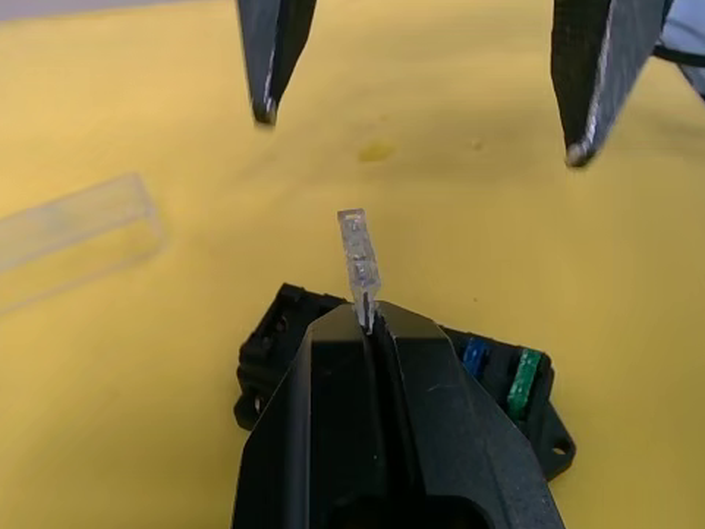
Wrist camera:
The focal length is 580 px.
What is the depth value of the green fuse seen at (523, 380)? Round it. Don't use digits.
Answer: sixteen centimetres
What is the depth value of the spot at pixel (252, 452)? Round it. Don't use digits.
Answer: seven centimetres
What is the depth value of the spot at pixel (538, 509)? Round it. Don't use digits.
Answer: six centimetres
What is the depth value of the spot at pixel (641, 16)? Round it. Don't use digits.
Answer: nine centimetres
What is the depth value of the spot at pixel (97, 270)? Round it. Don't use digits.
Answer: twenty-four centimetres
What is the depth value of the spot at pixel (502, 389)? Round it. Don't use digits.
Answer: sixteen centimetres
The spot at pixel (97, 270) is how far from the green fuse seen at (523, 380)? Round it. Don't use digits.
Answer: eighteen centimetres
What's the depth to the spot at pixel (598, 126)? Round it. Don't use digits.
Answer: nine centimetres
